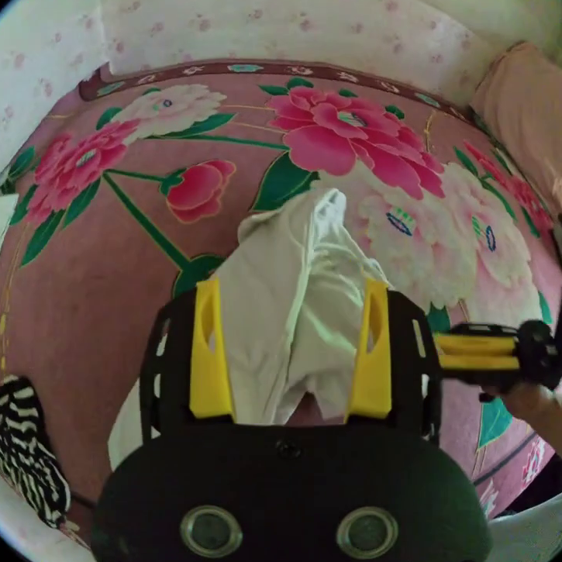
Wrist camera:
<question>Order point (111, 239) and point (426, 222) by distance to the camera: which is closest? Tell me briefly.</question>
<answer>Between point (111, 239) and point (426, 222), the one closer to the camera is point (111, 239).</answer>
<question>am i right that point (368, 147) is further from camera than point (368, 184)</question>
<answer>yep</answer>
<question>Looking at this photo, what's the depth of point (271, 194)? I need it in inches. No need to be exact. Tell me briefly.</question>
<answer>The distance between the lens and point (271, 194) is 16 in.</answer>
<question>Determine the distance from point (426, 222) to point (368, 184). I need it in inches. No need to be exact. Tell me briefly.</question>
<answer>Measured point to point, point (426, 222) and point (368, 184) are 6 in apart.</answer>
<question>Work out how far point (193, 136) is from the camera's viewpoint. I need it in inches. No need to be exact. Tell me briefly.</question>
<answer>Point (193, 136) has a depth from the camera of 19 in.</answer>
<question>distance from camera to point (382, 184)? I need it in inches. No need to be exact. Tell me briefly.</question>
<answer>From the viewpoint of this photo, point (382, 184) is 18 in away.</answer>
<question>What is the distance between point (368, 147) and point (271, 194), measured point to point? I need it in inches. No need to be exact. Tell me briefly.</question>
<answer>Between point (368, 147) and point (271, 194), the distance is 14 in.</answer>
